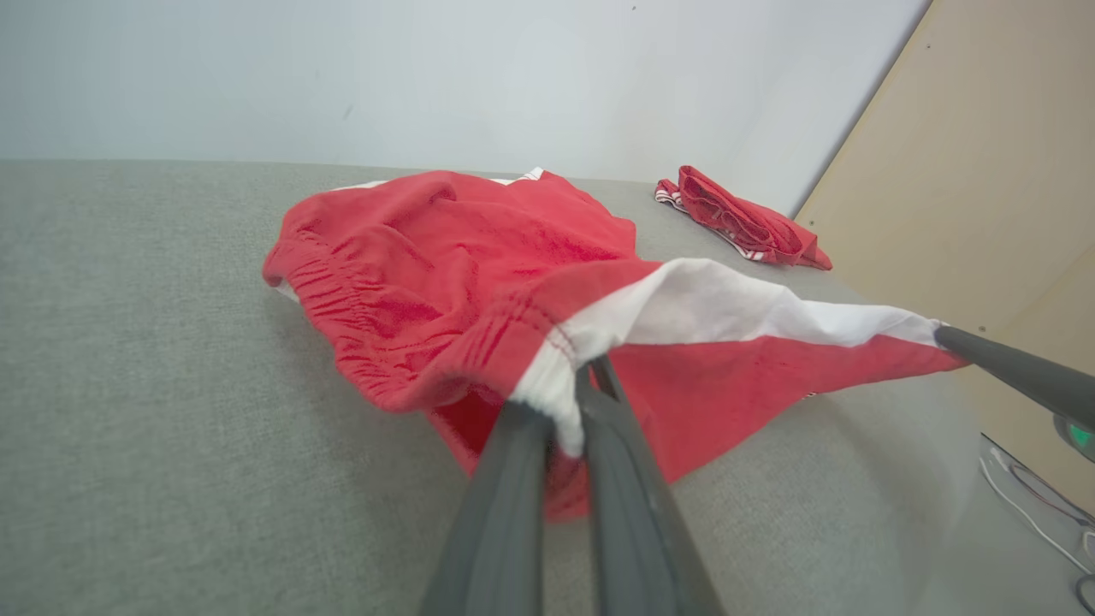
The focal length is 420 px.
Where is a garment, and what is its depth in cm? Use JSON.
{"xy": [766, 236], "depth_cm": 42.3}
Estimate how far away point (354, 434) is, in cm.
15.2
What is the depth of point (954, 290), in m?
0.924
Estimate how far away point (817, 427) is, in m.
0.251
